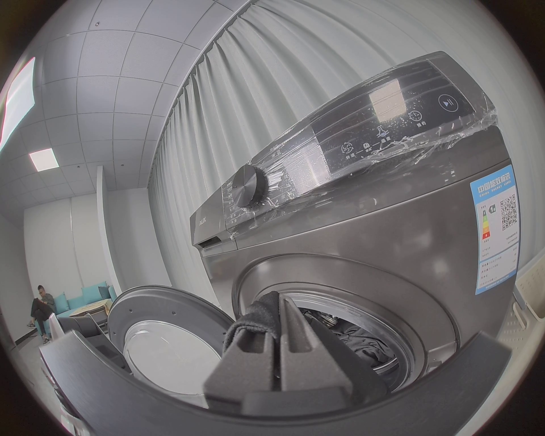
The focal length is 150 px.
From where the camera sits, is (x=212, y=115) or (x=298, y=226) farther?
(x=212, y=115)

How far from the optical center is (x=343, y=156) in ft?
0.400

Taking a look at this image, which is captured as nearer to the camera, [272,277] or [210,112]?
[272,277]

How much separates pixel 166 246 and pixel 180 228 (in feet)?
3.953

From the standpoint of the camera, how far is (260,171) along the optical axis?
18.7 centimetres

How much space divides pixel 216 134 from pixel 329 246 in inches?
48.31

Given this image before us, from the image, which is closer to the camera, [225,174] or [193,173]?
[225,174]

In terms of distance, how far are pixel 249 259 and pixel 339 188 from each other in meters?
0.182

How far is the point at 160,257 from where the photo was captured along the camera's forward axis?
296.1 centimetres

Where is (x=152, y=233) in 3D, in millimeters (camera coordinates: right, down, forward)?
(-2943, 376, 2987)

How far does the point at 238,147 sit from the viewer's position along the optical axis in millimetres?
912

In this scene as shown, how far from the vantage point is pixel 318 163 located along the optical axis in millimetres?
140

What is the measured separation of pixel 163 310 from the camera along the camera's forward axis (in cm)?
25.9

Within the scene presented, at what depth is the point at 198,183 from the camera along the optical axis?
1.268m

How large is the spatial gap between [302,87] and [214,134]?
2.468ft

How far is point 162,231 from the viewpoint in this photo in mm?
2512

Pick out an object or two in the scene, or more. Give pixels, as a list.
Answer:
- white perforated basket (531,284)

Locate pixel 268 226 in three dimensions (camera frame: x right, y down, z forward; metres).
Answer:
(-0.006, 0.011, 0.197)
